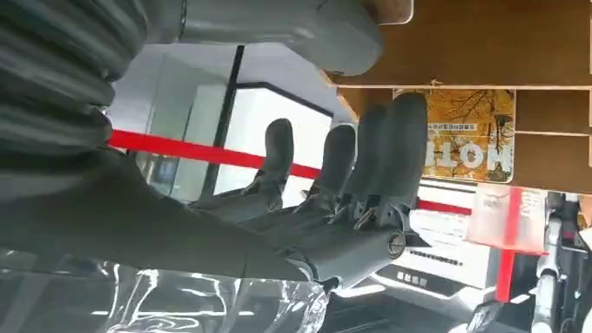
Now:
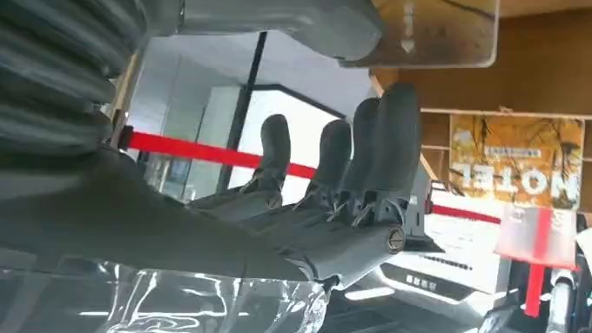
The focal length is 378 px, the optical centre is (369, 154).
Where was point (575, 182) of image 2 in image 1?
[508, 154]
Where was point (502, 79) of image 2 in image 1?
[434, 53]
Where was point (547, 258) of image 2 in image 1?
[517, 243]
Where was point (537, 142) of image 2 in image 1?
[473, 116]
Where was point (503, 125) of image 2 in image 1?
[442, 100]
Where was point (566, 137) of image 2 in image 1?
[499, 109]
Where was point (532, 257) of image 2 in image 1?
[502, 243]
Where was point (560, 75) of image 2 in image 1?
[486, 46]
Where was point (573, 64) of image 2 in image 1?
[498, 36]
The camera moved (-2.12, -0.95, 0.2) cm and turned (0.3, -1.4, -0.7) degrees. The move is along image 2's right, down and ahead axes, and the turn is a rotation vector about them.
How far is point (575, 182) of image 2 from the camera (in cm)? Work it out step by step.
Match in image 1: (508, 154)
Lens distortion: small
Without the rotation = (508, 154) rotated by (-0.3, 1.4, 0.7) degrees = (519, 158)
Disparity in x = 519 - 575 = -56 px
Pixels from centre = 519 - 369 = 150 px
Depth = (focal length × move right - pixels from centre × move ahead) / disparity = (378 × (-2.12) - 150 × 0.2) / (-56) = (-801.36 - 30) / (-56) = -831.36 / (-56) = 14.8 cm
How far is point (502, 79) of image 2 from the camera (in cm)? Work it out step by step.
Match in image 1: (434, 53)
Lens distortion: small
Without the rotation = (434, 53) rotated by (-0.3, 1.4, 0.7) degrees = (445, 56)
Disparity in x = 445 - 502 = -57 px
Pixels from centre = 445 - 369 = 76 px
Depth = (focal length × move right - pixels from centre × move ahead) / disparity = (378 × (-2.12) - 76 × 0.2) / (-57) = (-801.36 - 15.2) / (-57) = -816.56 / (-57) = 14.3 cm
